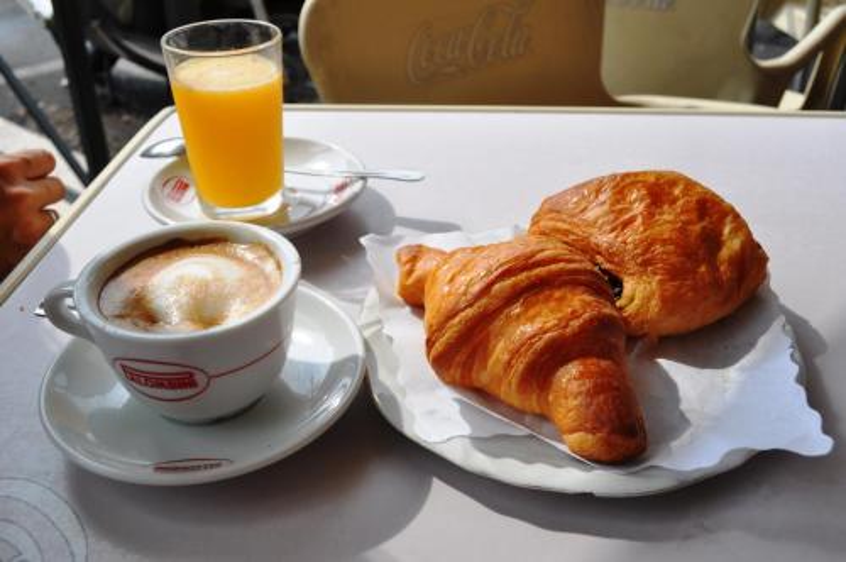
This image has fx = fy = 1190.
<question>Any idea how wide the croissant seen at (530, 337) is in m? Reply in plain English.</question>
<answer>The real width of the croissant seen at (530, 337) is roughly 0.068 m.</answer>
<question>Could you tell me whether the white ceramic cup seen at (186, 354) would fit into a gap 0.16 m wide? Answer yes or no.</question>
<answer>yes</answer>
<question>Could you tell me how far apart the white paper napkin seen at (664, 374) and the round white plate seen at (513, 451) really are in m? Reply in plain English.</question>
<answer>The real-world distance between the white paper napkin seen at (664, 374) and the round white plate seen at (513, 451) is approximately 0.083 m.</answer>
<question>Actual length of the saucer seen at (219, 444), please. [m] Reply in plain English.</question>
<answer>The length of the saucer seen at (219, 444) is about 0.129 m.</answer>
